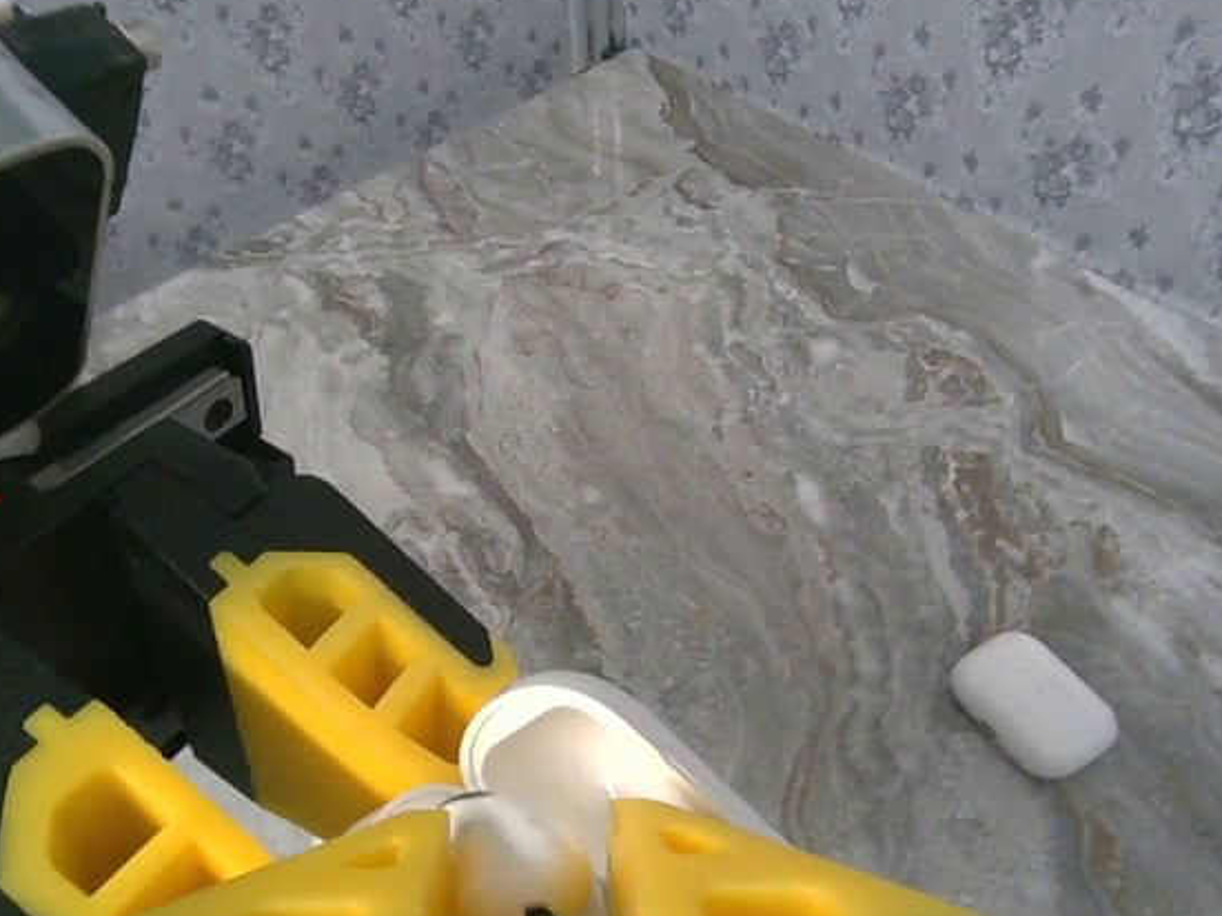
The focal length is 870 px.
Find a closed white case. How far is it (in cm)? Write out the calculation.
Position in the image: (1032, 704)
Edge pixels: (997, 741), (1070, 669)
Size in pixels = √((1070 − 997)² + (741 − 669)²) = 103 px
Physical size ≈ 4.3 cm
Depth = focal length × physical size / size in pixels = 870 × 4.3 / 103 = 36.3 cm
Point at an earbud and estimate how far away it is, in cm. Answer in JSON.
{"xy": [528, 870], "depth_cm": 8.4}
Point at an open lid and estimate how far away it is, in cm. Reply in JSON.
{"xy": [584, 728], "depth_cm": 9.5}
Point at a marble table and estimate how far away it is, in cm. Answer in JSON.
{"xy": [739, 362], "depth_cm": 51.3}
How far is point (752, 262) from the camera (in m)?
0.564
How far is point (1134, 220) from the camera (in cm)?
51.0
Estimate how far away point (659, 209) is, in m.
0.610
